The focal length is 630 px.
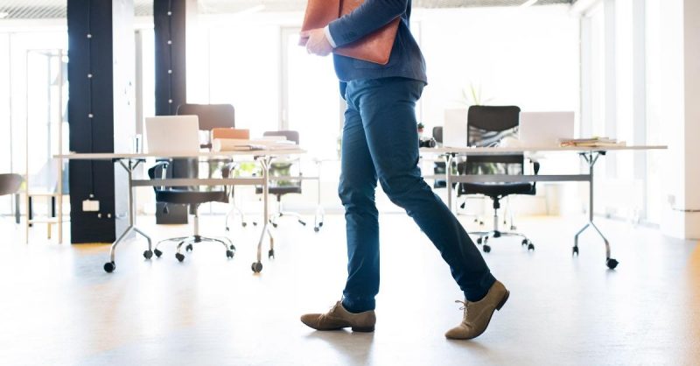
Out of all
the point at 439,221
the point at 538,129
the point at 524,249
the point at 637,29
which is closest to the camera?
the point at 439,221

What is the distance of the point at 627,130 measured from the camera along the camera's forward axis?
7.38 meters

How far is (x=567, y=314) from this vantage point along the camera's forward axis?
7.80ft

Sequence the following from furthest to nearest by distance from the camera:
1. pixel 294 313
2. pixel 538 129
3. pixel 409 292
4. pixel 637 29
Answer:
pixel 637 29, pixel 538 129, pixel 409 292, pixel 294 313

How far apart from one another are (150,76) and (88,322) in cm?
708

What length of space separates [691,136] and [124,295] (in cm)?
455

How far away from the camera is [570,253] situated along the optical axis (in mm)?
4262

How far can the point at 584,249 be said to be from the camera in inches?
173

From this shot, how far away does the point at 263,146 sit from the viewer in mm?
3492

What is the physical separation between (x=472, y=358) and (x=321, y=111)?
7.16m

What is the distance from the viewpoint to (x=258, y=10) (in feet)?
28.2

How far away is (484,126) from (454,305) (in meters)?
2.82

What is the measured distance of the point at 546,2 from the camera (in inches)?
330

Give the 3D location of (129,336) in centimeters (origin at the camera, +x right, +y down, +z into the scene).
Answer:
(-74, 51, 212)

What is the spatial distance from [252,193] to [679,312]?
21.6 feet

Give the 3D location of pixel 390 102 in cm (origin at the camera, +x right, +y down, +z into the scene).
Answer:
(12, -25, 192)

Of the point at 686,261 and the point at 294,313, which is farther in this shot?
the point at 686,261

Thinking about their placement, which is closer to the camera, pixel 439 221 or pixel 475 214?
pixel 439 221

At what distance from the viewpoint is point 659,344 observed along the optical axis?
1944 mm

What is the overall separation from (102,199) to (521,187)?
339 centimetres

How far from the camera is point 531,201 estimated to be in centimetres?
838

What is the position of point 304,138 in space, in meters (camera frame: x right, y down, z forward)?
(-0.63, -0.62, 8.80)

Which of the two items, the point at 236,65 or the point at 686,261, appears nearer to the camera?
the point at 686,261
